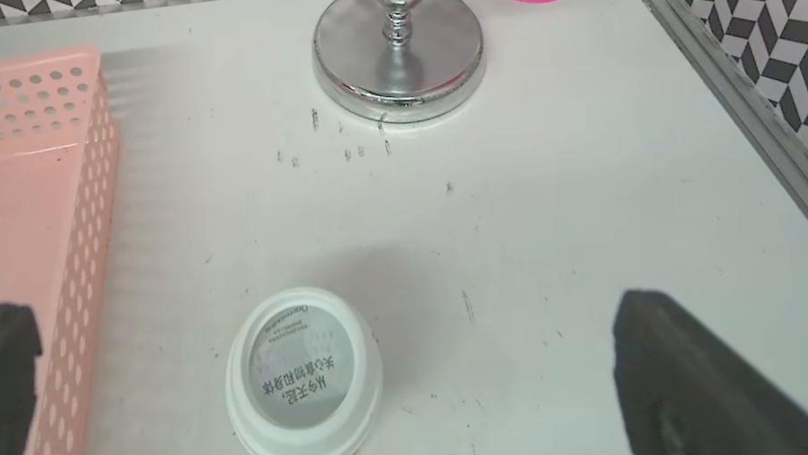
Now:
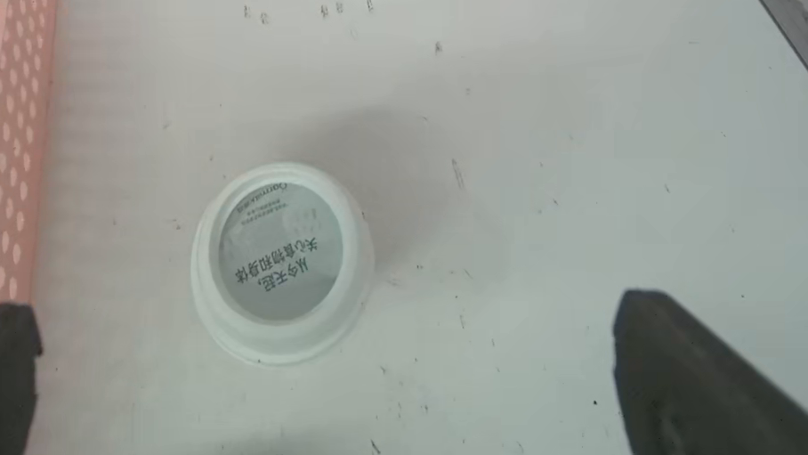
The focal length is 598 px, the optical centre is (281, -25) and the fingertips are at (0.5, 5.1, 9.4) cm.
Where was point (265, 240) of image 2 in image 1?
[289, 358]
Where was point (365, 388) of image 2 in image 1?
out of view
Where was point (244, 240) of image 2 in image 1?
[270, 357]
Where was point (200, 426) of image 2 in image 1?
out of view
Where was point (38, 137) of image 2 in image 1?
[99, 270]
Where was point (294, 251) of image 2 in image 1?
[313, 369]
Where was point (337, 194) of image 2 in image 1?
[350, 316]
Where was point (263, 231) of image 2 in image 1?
[287, 349]
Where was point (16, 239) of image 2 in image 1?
[78, 361]
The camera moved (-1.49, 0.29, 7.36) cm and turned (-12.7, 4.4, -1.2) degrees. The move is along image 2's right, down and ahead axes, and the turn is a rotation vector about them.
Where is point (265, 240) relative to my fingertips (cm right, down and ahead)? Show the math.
In image 1: (289, 358)
Lens distortion: small, but non-square pixels can throw off triangulation
Depth by eye ≈ 24.9 cm
Right of the camera ≈ -0.7 cm
Down from the camera ≈ 10.3 cm
From the fingertips = (right, down, depth) - fingertips = (-0.7, 10.3, 24.9) - (0.5, 5.1, 9.4) = (-1.2, 5.2, 15.5) cm
If I closed now, would that point be between the fingertips? no
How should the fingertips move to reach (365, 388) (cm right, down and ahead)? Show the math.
In image 1: out of view, so can't triangulate
Depth by eye ≈ 26.8 cm
Right of the camera ≈ 3.7 cm
Down from the camera ≈ 17.2 cm
From the fingertips = (right, down, depth) - fingertips = (3.7, 17.2, 26.8) - (0.5, 5.1, 9.4) = (3.2, 12.1, 17.4) cm
If I closed now, would that point be between the fingertips? no
